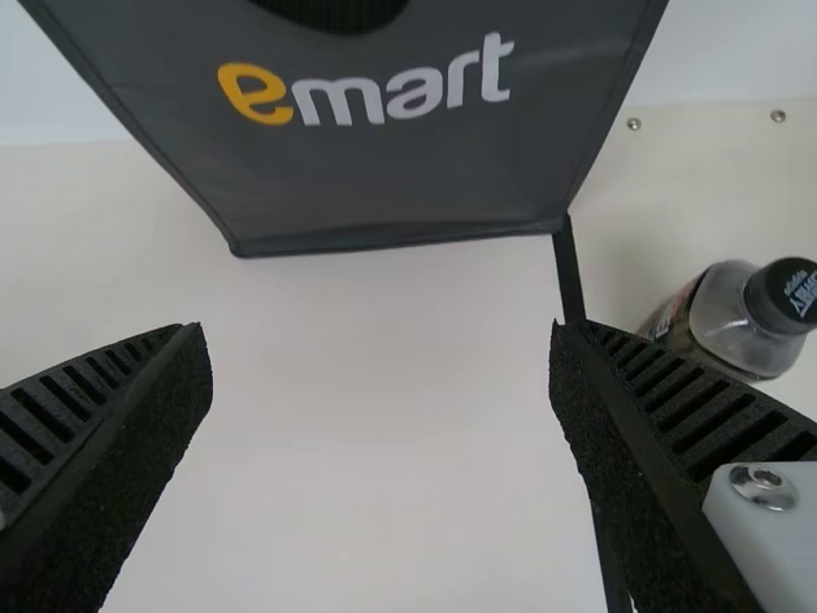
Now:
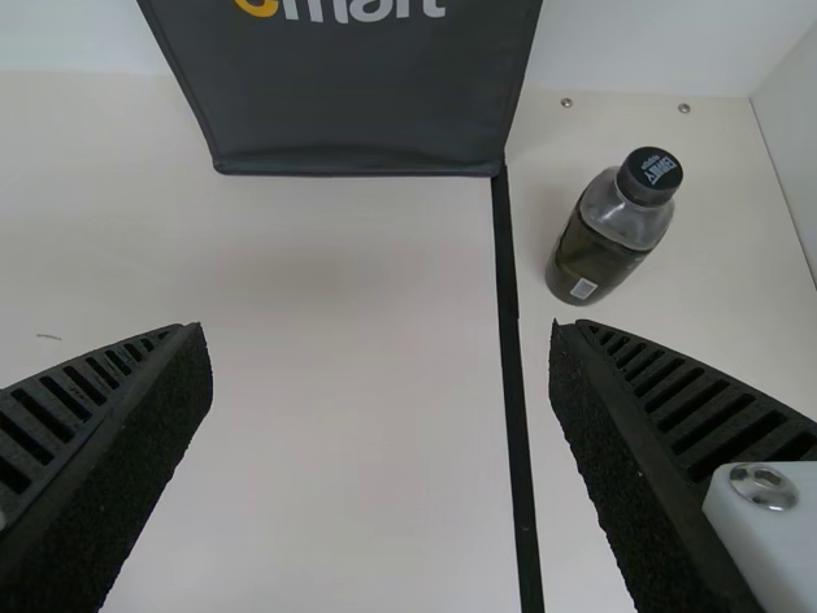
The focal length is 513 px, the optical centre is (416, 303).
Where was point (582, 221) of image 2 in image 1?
[692, 337]
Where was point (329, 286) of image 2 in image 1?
[379, 393]
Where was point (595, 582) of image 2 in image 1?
out of view
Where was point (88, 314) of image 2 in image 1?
hidden
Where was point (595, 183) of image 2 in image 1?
[708, 291]
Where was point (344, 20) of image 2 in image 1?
[380, 120]
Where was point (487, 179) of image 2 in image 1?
[548, 236]
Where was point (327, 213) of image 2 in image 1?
[367, 299]
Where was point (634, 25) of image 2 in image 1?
[725, 31]
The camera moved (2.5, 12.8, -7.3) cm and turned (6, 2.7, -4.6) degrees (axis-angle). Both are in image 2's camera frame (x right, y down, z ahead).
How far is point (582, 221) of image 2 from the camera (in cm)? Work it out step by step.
Same point in image 1: (692, 337)
Lens distortion: small
With the camera's turn undone = (692, 337) rotated by (-6, -2.7, 4.6) degrees = (660, 411)
Shift in y = 411 - 221 = 190 px
Pixels from centre = 411 - 303 = 108 px
Depth = (focal length × move down - pixels from centre × move ahead) / shift = (513 × 12.8 - 108 × (-7.3)) / 190 = (6566.4 - (-788.4)) / 190 = 7354.8 / 190 = 38.7 cm
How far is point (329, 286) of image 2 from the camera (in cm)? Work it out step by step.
Same point in image 1: (379, 393)
Lens distortion: small
With the camera's turn undone = (379, 393) rotated by (-6, -2.7, 4.6) degrees = (344, 446)
Shift in y = 446 - 286 = 160 px
Pixels from centre = 446 - 303 = 143 px
Depth = (focal length × move down - pixels from centre × move ahead) / shift = (513 × 12.8 - 143 × (-7.3)) / 160 = (6566.4 - (-1043.9)) / 160 = 7610.3 / 160 = 47.6 cm
